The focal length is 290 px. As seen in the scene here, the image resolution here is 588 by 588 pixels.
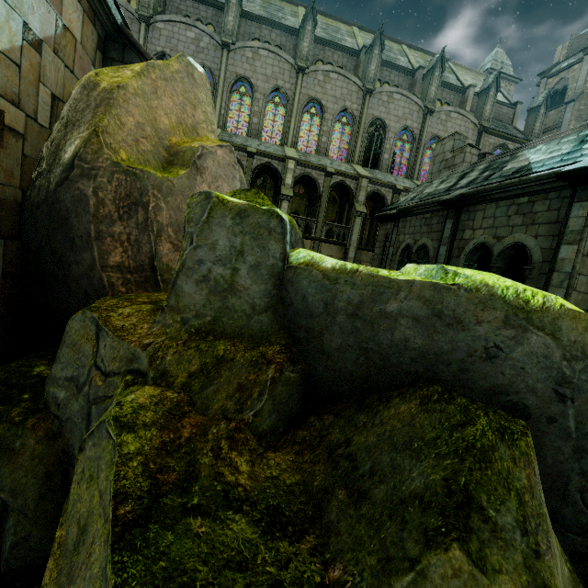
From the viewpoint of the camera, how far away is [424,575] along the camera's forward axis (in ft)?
3.62

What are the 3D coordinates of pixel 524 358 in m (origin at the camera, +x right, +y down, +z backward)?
(1.19, 0.33, -1.52)

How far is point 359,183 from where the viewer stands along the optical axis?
920 inches

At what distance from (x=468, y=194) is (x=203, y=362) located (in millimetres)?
9905

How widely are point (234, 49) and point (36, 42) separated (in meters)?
23.9

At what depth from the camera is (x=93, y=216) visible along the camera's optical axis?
3.54m

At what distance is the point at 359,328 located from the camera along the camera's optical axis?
1.97 metres

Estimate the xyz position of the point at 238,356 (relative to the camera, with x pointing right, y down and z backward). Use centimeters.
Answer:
(-40, 45, -209)

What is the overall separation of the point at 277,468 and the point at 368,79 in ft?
102

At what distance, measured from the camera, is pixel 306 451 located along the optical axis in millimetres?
1870

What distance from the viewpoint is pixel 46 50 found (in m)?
4.88

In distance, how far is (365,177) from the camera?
76.0ft

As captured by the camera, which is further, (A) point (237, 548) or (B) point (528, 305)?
(B) point (528, 305)

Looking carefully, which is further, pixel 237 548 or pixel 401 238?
pixel 401 238

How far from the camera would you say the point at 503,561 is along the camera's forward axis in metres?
1.10

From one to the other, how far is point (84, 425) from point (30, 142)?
509cm

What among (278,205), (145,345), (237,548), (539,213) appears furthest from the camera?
(278,205)

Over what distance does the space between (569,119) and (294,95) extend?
27240 mm

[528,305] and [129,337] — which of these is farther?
[129,337]

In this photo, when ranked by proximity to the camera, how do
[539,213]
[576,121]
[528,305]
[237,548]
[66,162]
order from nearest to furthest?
[237,548]
[528,305]
[66,162]
[539,213]
[576,121]

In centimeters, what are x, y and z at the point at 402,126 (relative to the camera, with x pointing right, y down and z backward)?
(985, -1518, -2661)

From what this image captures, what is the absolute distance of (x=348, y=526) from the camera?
4.63 feet

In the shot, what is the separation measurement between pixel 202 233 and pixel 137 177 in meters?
1.98
